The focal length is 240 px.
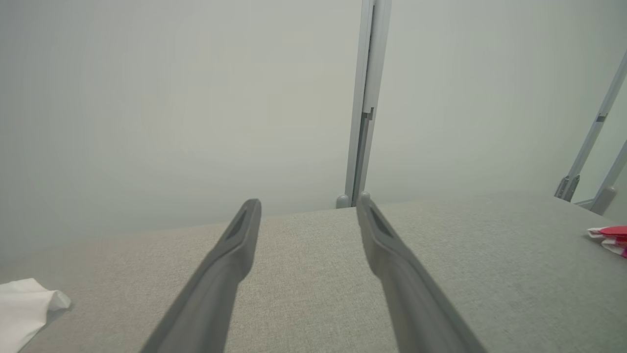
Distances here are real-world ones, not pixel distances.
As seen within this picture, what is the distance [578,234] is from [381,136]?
46.8 cm

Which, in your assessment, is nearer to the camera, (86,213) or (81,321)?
(81,321)

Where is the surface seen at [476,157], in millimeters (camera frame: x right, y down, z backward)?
(566, -107, -817)

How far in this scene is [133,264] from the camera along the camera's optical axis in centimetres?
30.1

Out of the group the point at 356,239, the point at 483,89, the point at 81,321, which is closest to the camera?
the point at 81,321

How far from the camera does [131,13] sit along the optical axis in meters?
0.442

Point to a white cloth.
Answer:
(24, 309)

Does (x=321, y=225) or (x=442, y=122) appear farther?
(x=442, y=122)

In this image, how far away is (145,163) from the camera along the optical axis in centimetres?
56.3

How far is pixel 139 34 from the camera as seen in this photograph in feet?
1.506

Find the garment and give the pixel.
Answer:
(612, 234)

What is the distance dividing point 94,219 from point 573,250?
96.1 cm

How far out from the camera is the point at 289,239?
0.351 m

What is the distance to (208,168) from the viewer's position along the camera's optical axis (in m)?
0.608

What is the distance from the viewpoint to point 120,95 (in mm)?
494

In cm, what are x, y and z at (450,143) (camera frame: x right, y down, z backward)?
(44.8, -14.3, -77.0)

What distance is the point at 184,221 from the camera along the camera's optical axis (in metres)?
0.646

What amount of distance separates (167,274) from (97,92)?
0.451 meters

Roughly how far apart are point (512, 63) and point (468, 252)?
27.87 inches
